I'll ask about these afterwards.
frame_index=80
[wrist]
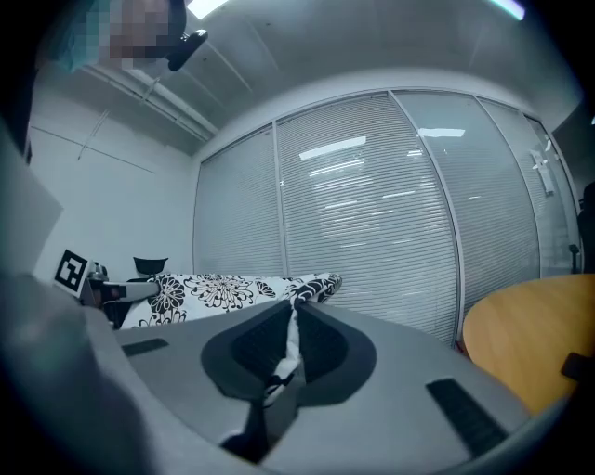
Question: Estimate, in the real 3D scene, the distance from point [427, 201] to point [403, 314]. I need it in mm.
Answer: Roughly 600 mm in a straight line.

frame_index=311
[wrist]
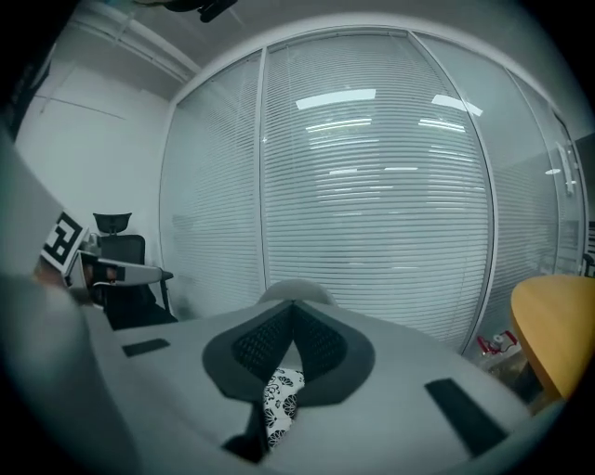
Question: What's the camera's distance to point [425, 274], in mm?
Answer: I'd estimate 418 mm.

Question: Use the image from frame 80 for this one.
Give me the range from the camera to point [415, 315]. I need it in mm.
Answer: It's about 516 mm away.

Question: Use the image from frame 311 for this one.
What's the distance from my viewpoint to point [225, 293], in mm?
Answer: Its depth is about 736 mm.

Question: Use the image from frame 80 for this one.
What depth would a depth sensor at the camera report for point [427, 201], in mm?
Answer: 583 mm from the camera.

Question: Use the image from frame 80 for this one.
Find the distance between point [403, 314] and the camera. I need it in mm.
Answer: Roughly 541 mm.

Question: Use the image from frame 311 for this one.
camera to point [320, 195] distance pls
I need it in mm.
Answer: 532 mm, roughly.

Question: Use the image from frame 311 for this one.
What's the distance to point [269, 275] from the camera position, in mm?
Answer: 632 mm from the camera.

